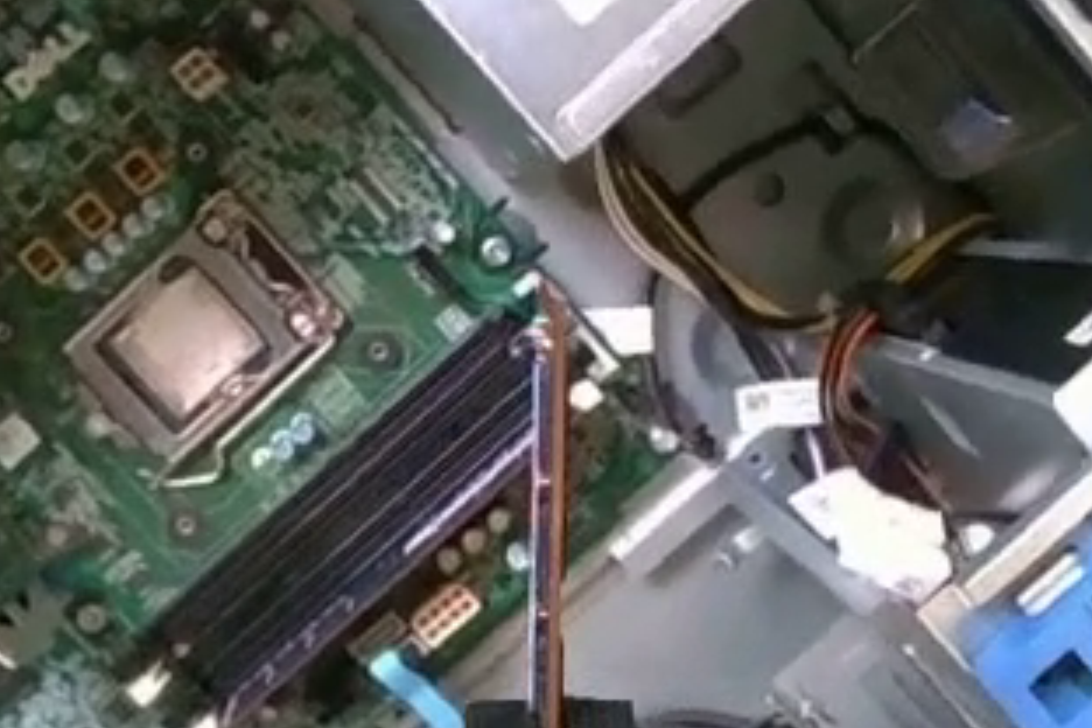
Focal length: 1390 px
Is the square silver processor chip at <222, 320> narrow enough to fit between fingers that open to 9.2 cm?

yep

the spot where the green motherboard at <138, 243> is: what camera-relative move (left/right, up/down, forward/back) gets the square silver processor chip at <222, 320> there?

2.4 cm to the left / 2.2 cm up / 0.1 cm forward

